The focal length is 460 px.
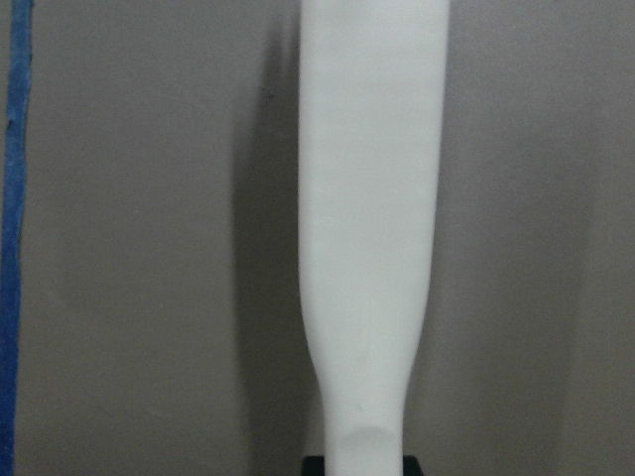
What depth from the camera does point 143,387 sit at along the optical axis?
0.711 ft

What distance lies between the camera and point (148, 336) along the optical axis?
21.5 cm

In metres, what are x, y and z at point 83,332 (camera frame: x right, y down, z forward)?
(-0.109, 0.045, 0.213)

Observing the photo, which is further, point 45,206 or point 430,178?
point 45,206

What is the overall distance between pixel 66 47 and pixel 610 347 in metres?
0.290

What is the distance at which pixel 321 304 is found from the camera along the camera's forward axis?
0.099 m

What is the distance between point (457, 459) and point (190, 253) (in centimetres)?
16.4

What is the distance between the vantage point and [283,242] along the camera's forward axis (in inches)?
8.36

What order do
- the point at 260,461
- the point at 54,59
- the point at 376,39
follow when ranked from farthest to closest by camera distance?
the point at 260,461
the point at 54,59
the point at 376,39

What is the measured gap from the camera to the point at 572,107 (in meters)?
0.212

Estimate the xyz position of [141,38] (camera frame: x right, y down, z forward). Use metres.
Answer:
(-0.078, -0.088, 0.202)

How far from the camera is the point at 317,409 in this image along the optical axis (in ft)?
0.725

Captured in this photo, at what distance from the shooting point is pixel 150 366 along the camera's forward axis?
0.709ft

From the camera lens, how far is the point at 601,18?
209 mm

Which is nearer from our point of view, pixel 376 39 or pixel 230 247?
pixel 376 39

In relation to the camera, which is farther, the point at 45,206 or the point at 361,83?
the point at 45,206

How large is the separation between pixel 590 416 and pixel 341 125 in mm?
216

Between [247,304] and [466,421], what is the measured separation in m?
0.121

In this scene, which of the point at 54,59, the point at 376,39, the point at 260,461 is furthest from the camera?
the point at 260,461

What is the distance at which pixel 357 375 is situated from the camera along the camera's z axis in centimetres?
10.0

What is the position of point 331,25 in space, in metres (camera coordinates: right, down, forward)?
(0.003, -0.044, 0.095)

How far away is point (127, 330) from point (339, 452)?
14.7 cm

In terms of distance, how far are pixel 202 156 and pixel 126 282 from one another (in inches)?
2.68
